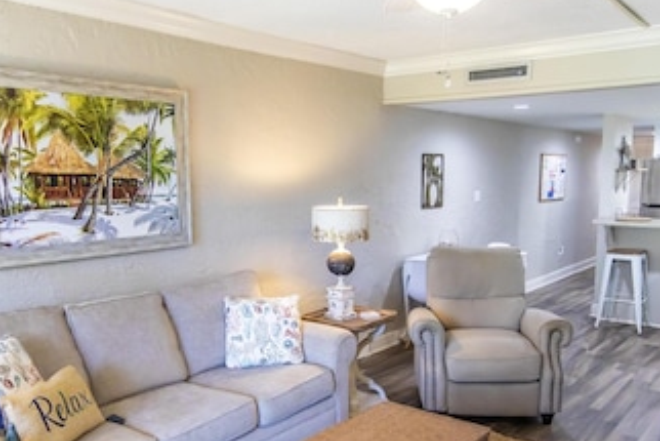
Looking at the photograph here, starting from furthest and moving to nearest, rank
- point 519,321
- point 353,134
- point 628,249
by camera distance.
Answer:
point 628,249 > point 353,134 > point 519,321

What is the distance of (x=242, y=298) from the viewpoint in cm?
363

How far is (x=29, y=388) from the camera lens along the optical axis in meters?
2.38

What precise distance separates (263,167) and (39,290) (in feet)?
5.50

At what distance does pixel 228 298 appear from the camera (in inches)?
141

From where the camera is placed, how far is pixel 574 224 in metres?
9.41

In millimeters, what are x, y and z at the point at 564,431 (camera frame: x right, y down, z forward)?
(1376, 1242, 3604)

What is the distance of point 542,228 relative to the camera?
8355mm

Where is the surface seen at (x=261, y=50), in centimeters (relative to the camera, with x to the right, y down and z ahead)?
(-44, -105, 417)

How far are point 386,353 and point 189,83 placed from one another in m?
2.71

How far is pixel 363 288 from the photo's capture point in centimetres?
517

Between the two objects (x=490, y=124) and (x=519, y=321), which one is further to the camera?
(x=490, y=124)

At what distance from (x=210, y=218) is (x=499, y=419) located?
85.1 inches

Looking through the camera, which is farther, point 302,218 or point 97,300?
point 302,218

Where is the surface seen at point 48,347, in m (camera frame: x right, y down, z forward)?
(-1.26, 0.57, 2.78)

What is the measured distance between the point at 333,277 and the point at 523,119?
3598 mm

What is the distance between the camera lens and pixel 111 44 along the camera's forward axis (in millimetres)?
3349

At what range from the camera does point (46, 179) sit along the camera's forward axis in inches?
120

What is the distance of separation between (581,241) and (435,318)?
21.5 ft

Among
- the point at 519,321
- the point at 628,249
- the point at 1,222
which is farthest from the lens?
the point at 628,249

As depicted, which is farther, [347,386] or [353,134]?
[353,134]

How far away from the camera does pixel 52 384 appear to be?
2.44 meters

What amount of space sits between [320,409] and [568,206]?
6.95 m
